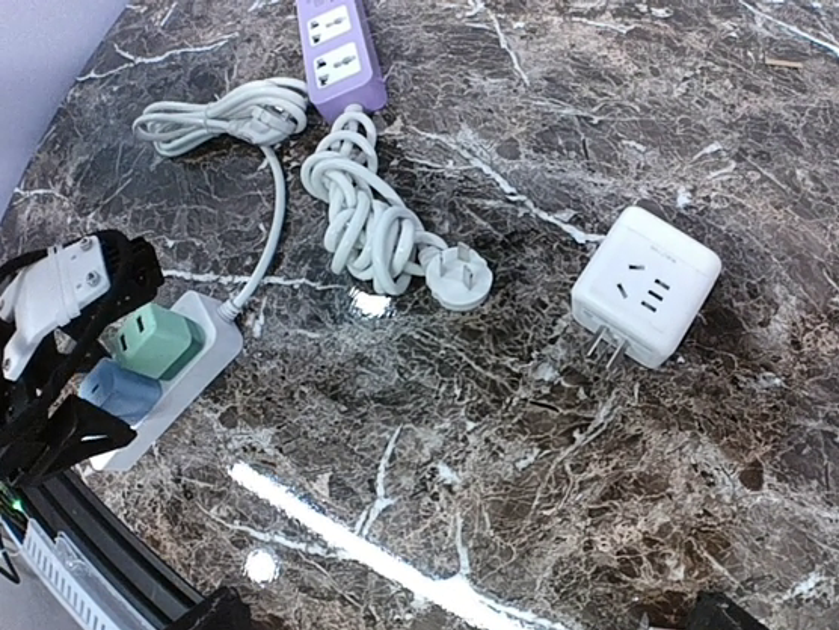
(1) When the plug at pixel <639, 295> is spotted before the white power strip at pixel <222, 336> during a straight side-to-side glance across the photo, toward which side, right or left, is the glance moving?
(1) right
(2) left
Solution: (2) left
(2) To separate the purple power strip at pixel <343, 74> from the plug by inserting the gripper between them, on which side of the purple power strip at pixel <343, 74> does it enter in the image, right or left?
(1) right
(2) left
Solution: (1) right
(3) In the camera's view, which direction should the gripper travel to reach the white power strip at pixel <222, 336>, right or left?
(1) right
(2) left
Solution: (2) left
